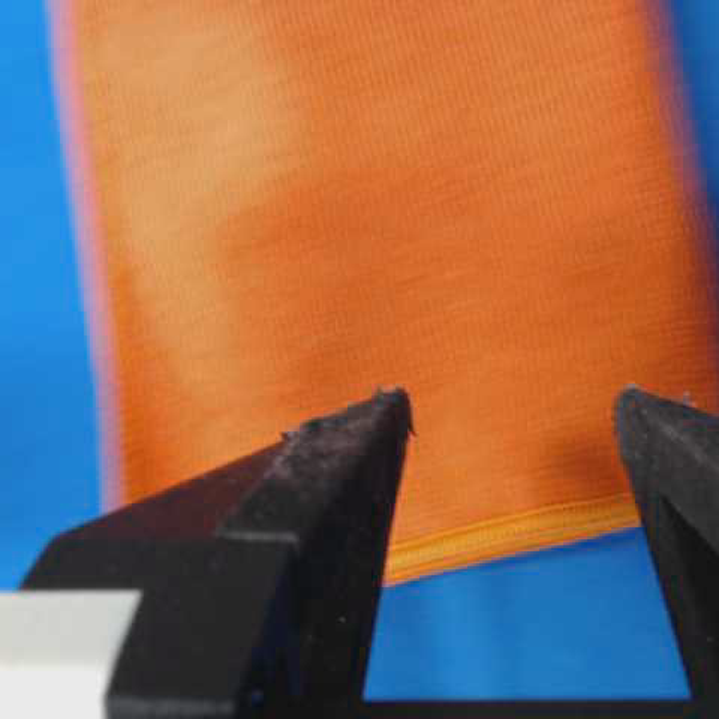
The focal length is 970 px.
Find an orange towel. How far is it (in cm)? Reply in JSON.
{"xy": [342, 198], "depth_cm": 22.9}
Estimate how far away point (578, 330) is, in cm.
21.6
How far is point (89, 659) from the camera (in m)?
0.072
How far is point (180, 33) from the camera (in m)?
0.246
